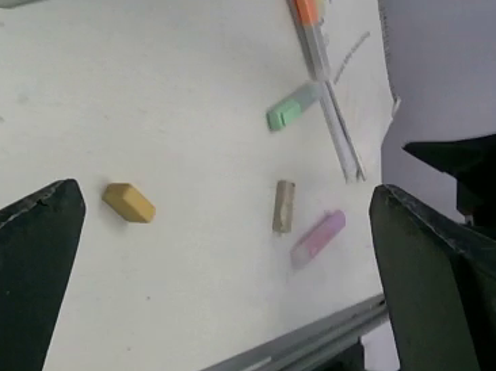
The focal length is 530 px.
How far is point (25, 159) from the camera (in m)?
0.317
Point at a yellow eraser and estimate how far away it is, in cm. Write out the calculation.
Location: (130, 202)
Edge pixels: (108, 184), (150, 222)
Size in the image = sqrt((150 - 108)**2 + (222 - 184)**2) = 57 px
Actual size ~ 3.9 cm
Distance = focal length * actual size / size in the image = 530 * 3.9 / 57 = 36.3 cm
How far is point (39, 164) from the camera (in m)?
0.325
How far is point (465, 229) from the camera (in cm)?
10.5
